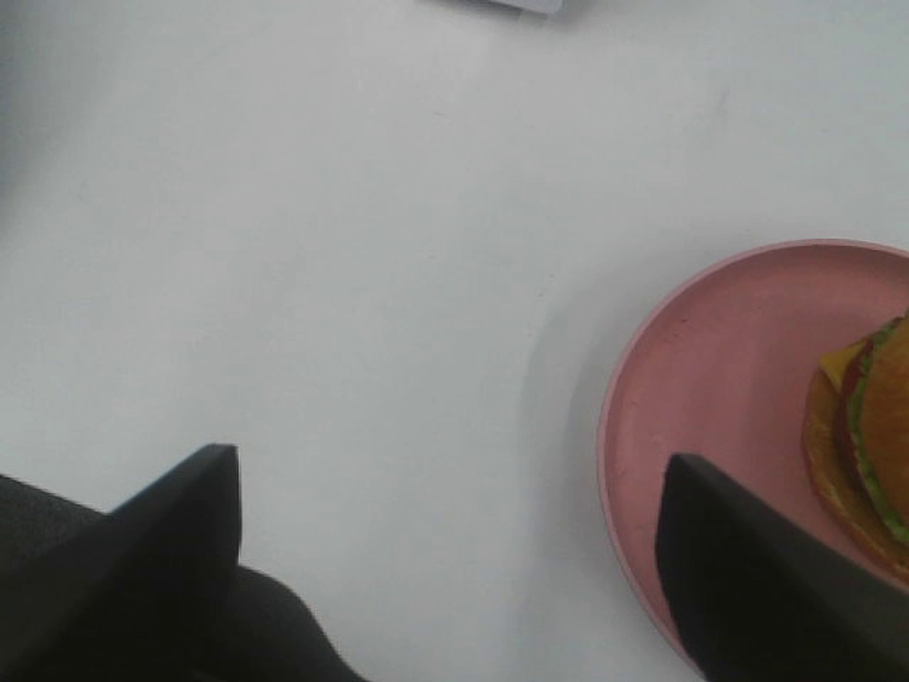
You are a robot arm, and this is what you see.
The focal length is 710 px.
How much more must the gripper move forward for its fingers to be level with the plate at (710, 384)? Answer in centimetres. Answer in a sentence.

Looking down the gripper's axis, the fingertips are behind the plate at (710, 384) by 17.7 centimetres.

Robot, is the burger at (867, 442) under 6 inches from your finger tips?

Nope.

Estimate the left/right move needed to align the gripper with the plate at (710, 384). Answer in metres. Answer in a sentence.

Compared with the fingertips, the plate at (710, 384) sits off to the side by 0.108 metres right.

